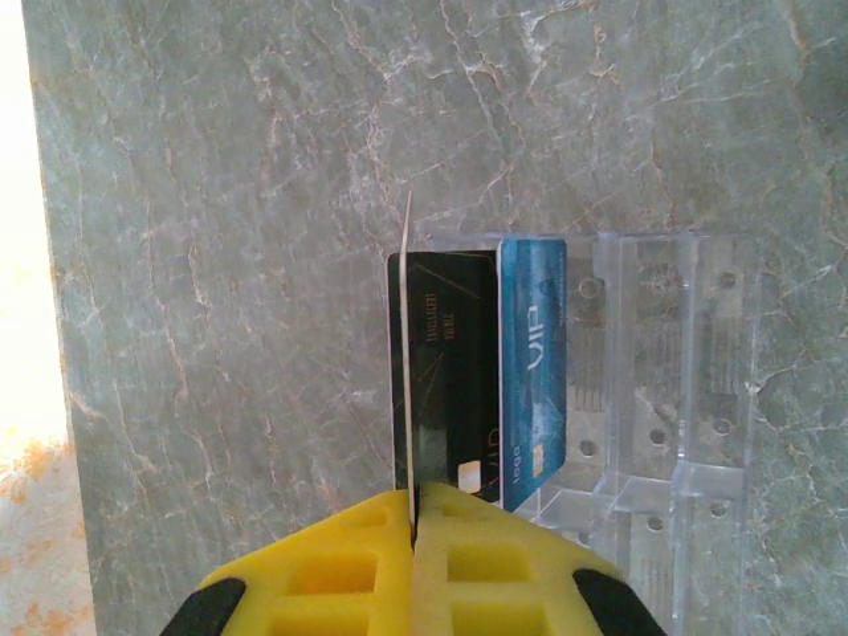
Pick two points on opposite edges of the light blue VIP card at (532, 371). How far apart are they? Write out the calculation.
True size: about 8.6 cm
Opposite edges: (532, 239), (532, 492)
Size in pixels = 492 - 239 = 253 px
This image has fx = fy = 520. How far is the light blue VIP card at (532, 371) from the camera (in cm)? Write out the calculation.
Distance from the camera = focal length * true size / size in pixels = 520 * 8.6 / 253 = 17.7 cm
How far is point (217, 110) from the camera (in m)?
0.31
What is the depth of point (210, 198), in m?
0.32
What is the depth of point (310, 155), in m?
0.29
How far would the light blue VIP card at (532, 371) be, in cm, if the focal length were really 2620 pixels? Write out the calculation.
Distance from the camera = focal length * true size / size in pixels = 2620 * 8.6 / 253 = 89.1 cm
